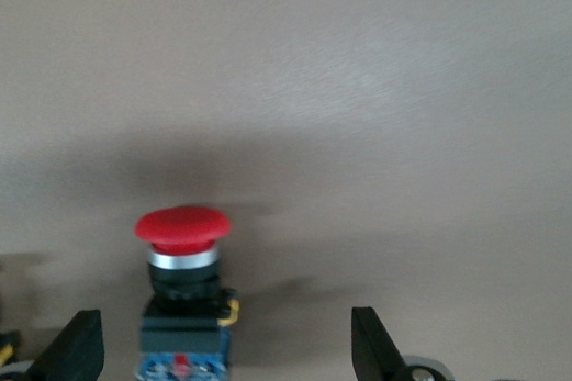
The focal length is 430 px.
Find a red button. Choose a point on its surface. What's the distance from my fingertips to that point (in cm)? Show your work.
Where the fingertips would meet: at (227, 316), depth ≈ 16.4 cm
Red button: at (184, 231), depth ≈ 17.5 cm
Ahead = object depth − fingertip depth = 17.5 − 16.4 = 1.1 cm
Right of the fingertips ≈ -1.8 cm
Down from the fingertips ≈ -3.1 cm
Total distance = √(ahead² + right² + down²) = √(1.1² + (-1.8)² + (-3.1)²) = 3.7 cm
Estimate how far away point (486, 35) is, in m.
0.189
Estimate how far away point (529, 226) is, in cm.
19.5
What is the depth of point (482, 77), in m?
0.190
